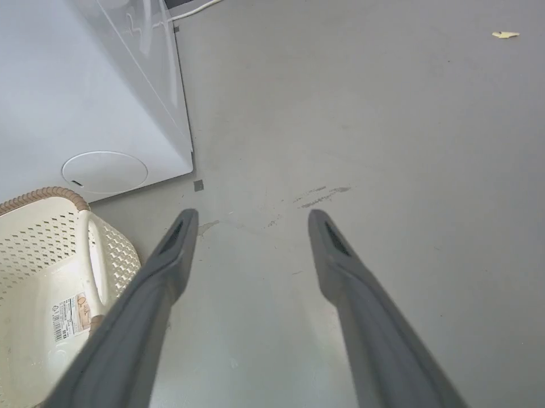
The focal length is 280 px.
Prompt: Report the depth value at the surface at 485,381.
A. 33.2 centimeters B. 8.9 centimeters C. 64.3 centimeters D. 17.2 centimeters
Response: A

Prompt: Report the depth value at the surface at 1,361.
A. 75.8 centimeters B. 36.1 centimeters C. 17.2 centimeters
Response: B

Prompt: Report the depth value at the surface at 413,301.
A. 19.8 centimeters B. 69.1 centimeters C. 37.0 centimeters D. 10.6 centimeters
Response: C

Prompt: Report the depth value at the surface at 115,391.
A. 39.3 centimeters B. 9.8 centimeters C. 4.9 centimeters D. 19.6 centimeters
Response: C

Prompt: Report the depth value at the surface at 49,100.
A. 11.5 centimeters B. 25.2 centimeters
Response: B

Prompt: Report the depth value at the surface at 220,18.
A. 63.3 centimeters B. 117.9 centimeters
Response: A

